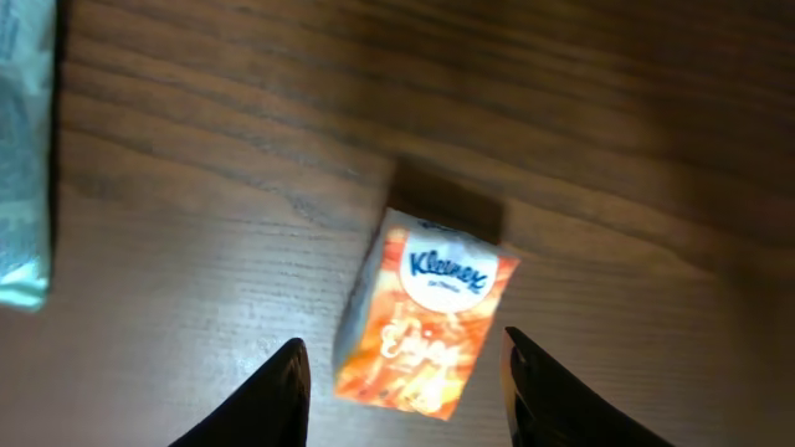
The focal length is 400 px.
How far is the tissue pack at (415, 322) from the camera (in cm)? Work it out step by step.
True size ~ 7.4 cm
Endpoints: (380, 406), (455, 230)
Size in pixels = sqrt((455 - 380)**2 + (406 - 230)**2) = 191 px
Depth = focal length * true size / size in pixels = 400 * 7.4 / 191 = 15.5 cm
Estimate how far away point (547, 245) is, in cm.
18.1
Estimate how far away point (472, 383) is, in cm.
19.2
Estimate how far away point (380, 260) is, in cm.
14.5
